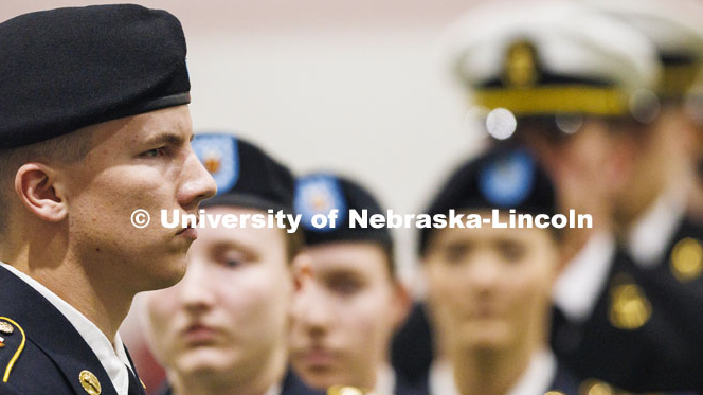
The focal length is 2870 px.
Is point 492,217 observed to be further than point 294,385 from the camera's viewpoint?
Yes

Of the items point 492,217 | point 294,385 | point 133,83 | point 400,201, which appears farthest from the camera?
point 400,201

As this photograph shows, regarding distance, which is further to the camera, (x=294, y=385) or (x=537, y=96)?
(x=537, y=96)

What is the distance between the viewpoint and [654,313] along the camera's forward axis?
9572 millimetres

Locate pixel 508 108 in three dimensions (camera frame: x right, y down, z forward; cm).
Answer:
(53, -30, 968)

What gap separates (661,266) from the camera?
33.5ft

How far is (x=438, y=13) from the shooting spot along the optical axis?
1450cm

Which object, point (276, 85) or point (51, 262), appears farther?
point (276, 85)

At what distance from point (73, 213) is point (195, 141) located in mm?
1308

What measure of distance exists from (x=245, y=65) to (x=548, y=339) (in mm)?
1413

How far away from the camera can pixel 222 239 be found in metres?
5.50

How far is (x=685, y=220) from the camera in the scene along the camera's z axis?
35.1 feet

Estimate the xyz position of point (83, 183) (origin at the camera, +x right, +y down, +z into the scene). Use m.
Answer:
(-0.38, -0.02, 4.05)

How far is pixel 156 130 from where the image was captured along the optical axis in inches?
163

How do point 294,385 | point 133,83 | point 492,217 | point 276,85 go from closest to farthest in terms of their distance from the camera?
point 133,83 → point 294,385 → point 492,217 → point 276,85

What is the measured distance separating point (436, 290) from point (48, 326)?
3.71 meters

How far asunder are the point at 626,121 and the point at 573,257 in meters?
0.76

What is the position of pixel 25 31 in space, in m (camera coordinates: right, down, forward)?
(-0.46, -0.24, 4.09)

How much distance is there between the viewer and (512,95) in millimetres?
9720

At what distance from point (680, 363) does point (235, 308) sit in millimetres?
4279

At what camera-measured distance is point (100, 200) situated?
13.4 ft

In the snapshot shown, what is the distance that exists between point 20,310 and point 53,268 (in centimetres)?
8

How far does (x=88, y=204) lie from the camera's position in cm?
407
